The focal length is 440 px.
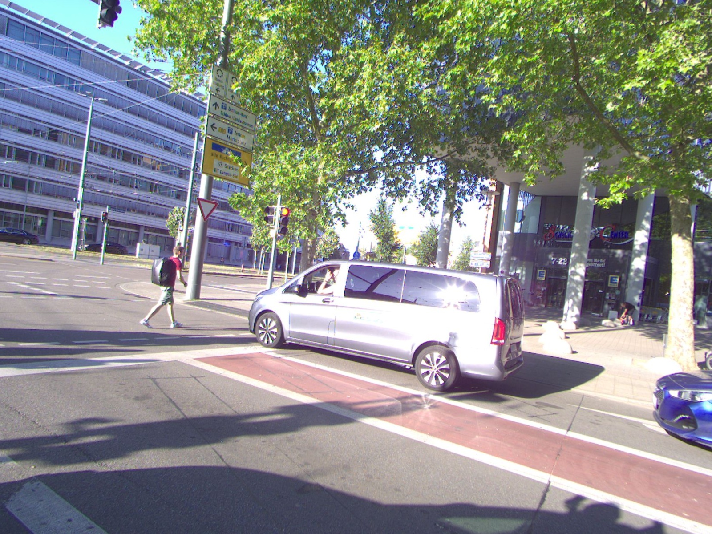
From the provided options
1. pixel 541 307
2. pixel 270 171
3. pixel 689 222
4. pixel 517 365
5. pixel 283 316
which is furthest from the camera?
pixel 541 307

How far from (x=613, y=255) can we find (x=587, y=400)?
2811 cm

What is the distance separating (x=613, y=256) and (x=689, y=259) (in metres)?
21.9

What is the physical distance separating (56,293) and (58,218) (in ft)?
173

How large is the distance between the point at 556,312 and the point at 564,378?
81.9ft

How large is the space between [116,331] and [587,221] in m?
22.8

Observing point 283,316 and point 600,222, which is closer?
point 283,316

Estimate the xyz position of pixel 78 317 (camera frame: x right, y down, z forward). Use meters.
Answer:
(-5.77, 1.02, 9.02)

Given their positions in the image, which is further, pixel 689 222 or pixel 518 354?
pixel 689 222

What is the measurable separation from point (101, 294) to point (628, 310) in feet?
93.2

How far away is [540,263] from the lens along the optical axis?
35.7 m

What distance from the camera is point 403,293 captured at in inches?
284

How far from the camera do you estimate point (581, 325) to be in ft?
79.0

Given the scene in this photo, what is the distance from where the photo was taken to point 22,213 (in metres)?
52.6

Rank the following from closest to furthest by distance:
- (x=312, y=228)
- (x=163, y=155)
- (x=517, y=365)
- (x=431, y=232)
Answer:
(x=517, y=365), (x=312, y=228), (x=431, y=232), (x=163, y=155)

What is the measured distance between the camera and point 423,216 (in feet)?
65.0

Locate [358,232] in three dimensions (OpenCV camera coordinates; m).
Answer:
(0.28, -4.05, 54.31)

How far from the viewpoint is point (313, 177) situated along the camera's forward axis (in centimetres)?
1453

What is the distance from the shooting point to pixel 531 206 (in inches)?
1598

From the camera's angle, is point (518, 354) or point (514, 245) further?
point (514, 245)

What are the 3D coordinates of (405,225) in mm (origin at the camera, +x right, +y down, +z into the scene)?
(5614, -4511, 50408)

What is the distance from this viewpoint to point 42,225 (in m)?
58.4

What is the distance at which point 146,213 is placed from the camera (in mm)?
64245
